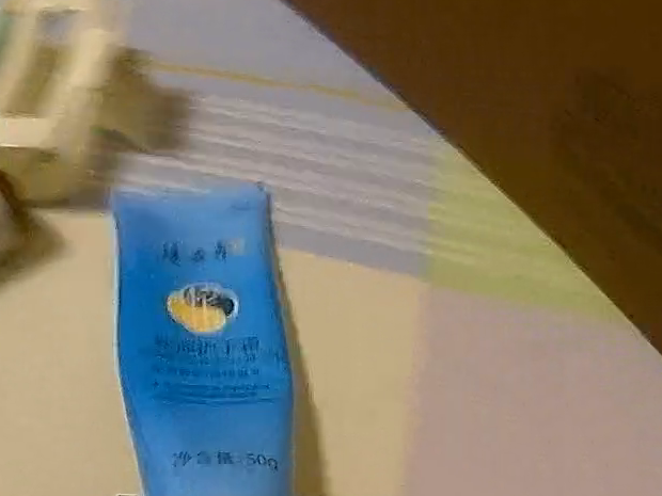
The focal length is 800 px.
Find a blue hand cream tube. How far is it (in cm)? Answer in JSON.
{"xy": [202, 347], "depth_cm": 16.8}
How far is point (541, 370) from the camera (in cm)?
20.1
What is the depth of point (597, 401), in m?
0.195
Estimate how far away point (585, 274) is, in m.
0.219
